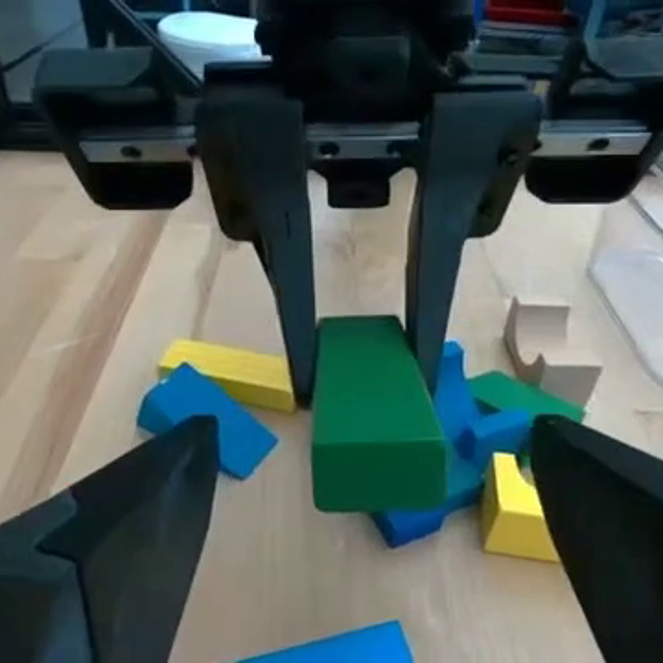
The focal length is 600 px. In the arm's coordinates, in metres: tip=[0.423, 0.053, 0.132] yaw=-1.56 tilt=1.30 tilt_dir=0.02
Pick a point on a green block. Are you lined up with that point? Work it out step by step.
Green block: at (378, 441)
Going straight down, the gripper lands at: (379, 437)
Gap right in the image ≈ 0.000 m
Gap up in the image ≈ -0.002 m
Image right, in the arm's axes = (cos(yaw), sin(yaw)) = (cos(-1.56), sin(-1.56)) = (0.011, -1.000)
Image up, in the arm's axes = (-sin(yaw), cos(yaw)) = (1.000, 0.011)
Move = gap right × image right + gap up × image up = 0.000 × (0.011, -1.000) + (-0.002) × (1.000, 0.011) = (-0.002, 0.000) m
Target = tip + move = (0.423, 0.053) + (-0.002, 0.000) = (0.421, 0.053) m
Distance to move = √((-0.002)² + 0.000²) = 0.002 m
Lined up (within 0.02 m)? 0.002 < 0.02, so yes
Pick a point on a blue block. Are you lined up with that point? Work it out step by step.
Blue block: at (186, 396)
Going straight down, the gripper lands at: (379, 437)
Gap right in the image ≈ -0.075 m
Gap up in the image ≈ 0.131 m
Image right, in the arm's axes = (cos(yaw), sin(yaw)) = (cos(-1.56), sin(-1.56)) = (0.011, -1.000)
Image up, in the arm's axes = (-sin(yaw), cos(yaw)) = (1.000, 0.011)
Move = gap right × image right + gap up × image up = -0.075 × (0.011, -1.000) + 0.131 × (1.000, 0.011) = (0.130, 0.076) m
Target = tip + move = (0.423, 0.053) + (0.130, 0.076) = (0.553, 0.129) m
Distance to move = √(0.130² + 0.076²) = 0.151 m
Lined up (within 0.02 m)? 0.151 ≥ 0.02, so no
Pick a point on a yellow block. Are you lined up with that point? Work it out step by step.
Yellow block: at (518, 536)
Going straight down, the gripper lands at: (379, 437)
Gap right in the image ≈ 0.066 m
Gap up in the image ≈ 0.065 m, after correcting for the viewing angle (in raw pixels, the point is below the landing spot)
Image right, in the arm's axes = (cos(yaw), sin(yaw)) = (cos(-1.56), sin(-1.56)) = (0.011, -1.000)
Image up, in the arm's axes = (-sin(yaw), cos(yaw)) = (1.000, 0.011)
Move = gap right × image right + gap up × image up = 0.066 × (0.011, -1.000) + 0.065 × (1.000, 0.011) = (0.066, -0.065) m
Target = tip + move = (0.423, 0.053) + (0.066, -0.065) = (0.489, -0.012) m
Distance to move = √(0.066² + (-0.065)²) = 0.093 m
Lined up (within 0.02 m)? 0.093 ≥ 0.02, so no
